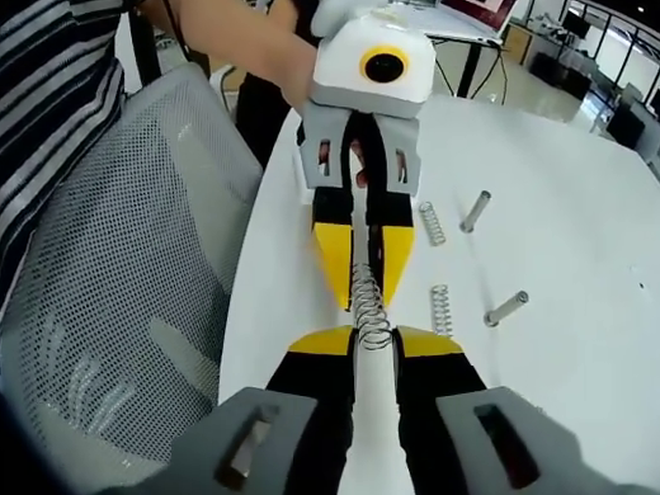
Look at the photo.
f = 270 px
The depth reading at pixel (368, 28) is 106 millimetres.
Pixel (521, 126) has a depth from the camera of 483 millimetres.
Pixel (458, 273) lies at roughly 262 millimetres from the camera.
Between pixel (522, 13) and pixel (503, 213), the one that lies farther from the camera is pixel (522, 13).
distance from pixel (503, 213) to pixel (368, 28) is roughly 311 millimetres
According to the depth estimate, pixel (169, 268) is 212 millimetres from the camera.
